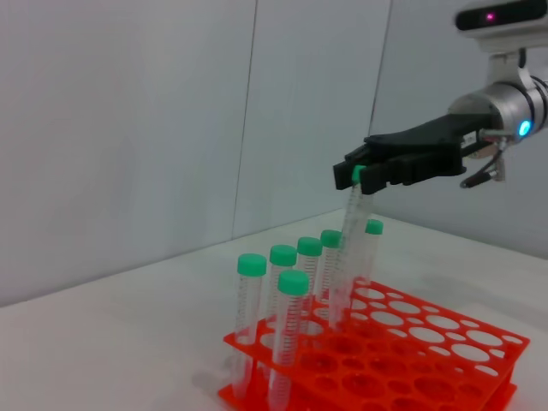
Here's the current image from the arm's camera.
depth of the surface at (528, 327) 23.7 in
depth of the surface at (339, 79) 33.7 in
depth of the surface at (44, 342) 17.5 in
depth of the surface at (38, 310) 19.4 in
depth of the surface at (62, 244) 20.8 in
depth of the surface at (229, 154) 27.2 in
